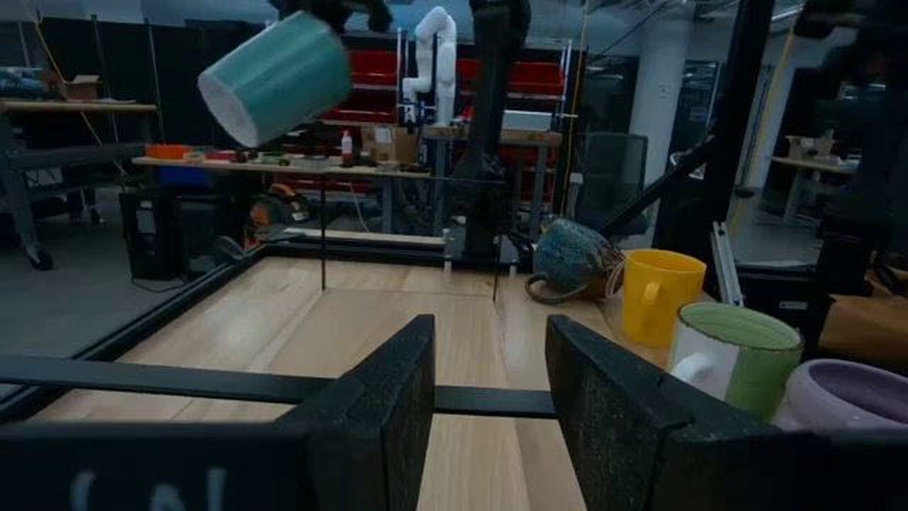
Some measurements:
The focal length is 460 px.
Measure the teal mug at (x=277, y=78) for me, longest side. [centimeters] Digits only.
14.4
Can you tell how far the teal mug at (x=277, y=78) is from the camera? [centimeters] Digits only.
43.3
